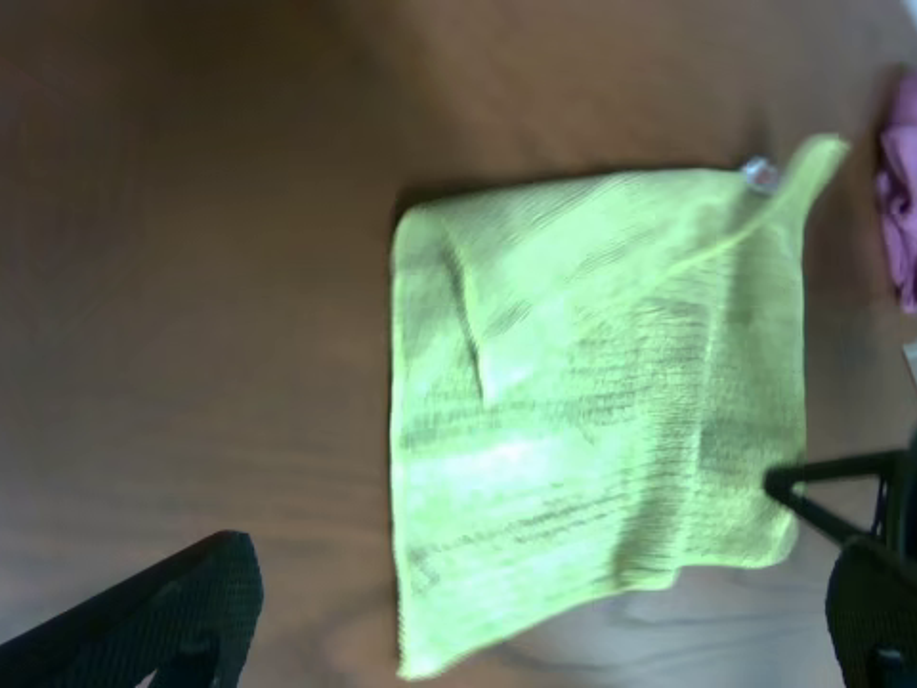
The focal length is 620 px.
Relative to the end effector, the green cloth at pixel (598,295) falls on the right.
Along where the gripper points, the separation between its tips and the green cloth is 234 millimeters.
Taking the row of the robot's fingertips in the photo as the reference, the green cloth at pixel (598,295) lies above it.
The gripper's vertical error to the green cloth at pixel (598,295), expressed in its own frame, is 48 millimeters down.
